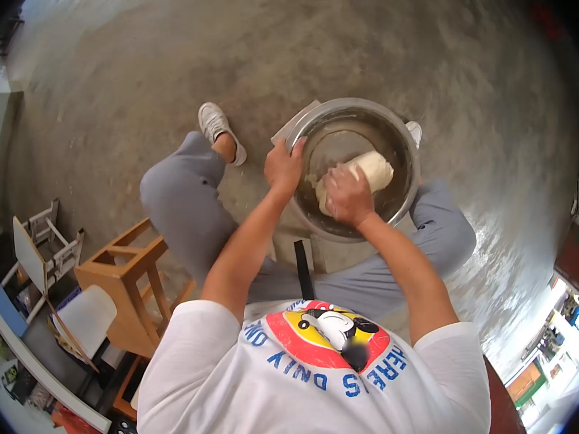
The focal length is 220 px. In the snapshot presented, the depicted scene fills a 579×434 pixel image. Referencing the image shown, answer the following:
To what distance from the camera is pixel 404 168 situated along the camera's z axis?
529 mm

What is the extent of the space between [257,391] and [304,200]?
0.46m

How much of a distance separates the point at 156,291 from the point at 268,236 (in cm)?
44.2

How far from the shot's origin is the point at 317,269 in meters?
0.67

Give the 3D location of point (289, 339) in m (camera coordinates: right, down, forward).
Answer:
(0.001, 0.132, 0.213)

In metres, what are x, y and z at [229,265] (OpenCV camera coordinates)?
(-0.092, 0.074, 0.327)

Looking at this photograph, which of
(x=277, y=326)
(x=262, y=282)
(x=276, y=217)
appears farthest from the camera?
(x=262, y=282)

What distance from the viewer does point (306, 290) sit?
1.417 ft

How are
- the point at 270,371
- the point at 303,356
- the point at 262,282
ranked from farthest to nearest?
the point at 262,282 → the point at 303,356 → the point at 270,371

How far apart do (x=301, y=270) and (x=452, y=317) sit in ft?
1.07

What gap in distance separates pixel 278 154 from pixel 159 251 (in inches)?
17.31

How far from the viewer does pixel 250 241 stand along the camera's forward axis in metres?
0.36

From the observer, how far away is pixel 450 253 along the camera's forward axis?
34.4cm

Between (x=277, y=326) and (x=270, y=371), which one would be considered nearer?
(x=270, y=371)

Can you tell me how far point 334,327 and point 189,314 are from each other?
0.18m

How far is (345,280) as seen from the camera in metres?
0.45

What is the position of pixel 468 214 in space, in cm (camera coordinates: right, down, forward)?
(87.7, -1.4, 82.8)

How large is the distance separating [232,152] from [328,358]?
589mm

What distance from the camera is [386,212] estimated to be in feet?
1.79

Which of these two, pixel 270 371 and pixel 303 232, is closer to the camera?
pixel 270 371

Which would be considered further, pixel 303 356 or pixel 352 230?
pixel 352 230

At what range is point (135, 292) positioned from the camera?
1.401 feet

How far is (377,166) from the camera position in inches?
17.91
